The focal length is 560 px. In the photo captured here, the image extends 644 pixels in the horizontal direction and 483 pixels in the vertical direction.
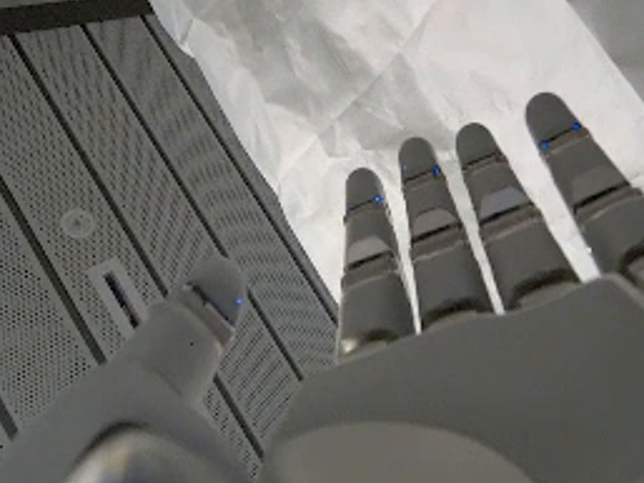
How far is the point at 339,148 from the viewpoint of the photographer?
0.670 metres

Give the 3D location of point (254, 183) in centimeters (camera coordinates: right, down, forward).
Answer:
(-20.3, -16.9, 171.2)

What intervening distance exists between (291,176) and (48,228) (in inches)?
32.45

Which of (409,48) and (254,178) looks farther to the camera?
(254,178)

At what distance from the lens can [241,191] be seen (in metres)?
1.669

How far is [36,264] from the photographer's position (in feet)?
4.204

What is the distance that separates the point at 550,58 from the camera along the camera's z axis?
17.76 inches

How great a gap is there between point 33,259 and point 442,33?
3.561 ft

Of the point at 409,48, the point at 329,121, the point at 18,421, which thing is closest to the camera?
the point at 409,48

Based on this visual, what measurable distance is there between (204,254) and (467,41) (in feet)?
3.695

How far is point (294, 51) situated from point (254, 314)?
0.952 m

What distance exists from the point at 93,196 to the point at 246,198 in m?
0.428

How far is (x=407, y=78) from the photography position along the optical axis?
1.932 feet

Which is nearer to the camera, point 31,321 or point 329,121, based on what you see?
point 329,121

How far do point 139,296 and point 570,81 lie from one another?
3.795ft

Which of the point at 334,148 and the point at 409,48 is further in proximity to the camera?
the point at 334,148

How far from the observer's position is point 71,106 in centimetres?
147.9

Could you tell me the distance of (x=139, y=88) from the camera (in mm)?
1618

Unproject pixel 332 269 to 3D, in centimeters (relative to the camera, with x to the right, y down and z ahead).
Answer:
(1.6, 3.1, 77.3)

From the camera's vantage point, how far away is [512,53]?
47.9cm

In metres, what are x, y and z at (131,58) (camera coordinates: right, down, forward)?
(-0.561, -0.504, 1.644)

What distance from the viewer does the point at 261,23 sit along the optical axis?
0.699 m

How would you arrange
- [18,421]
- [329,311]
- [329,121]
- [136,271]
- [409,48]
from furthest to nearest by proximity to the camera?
[329,311], [136,271], [18,421], [329,121], [409,48]
